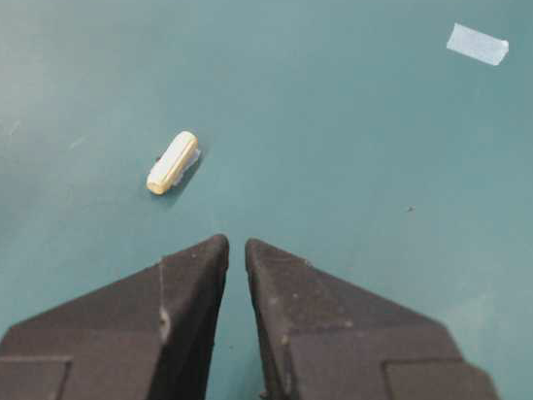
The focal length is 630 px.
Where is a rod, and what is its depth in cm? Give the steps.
Position in the image: (173, 162)
Edges: (151, 192), (196, 136)
Span in the image = √((196 − 151)² + (192 − 136)²) = 72 px
Physical span ≈ 2.4 cm
Depth = focal length × physical span / span in the image = 630 × 2.4 / 72 = 21.0 cm
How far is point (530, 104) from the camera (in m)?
0.259
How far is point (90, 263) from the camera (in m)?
0.187
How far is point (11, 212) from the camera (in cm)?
19.0
